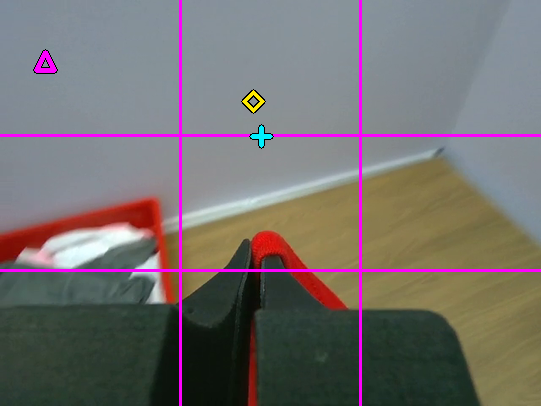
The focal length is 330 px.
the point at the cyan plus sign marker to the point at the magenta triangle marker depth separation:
212 millimetres
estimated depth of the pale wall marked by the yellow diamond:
623 millimetres
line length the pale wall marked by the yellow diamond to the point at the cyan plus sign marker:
78 millimetres
